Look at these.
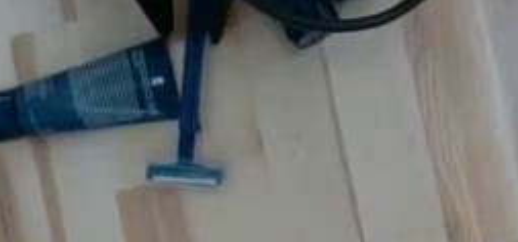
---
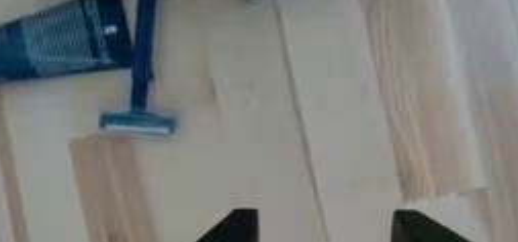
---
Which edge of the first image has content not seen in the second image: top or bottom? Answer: top
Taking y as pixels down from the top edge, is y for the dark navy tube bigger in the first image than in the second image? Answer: yes
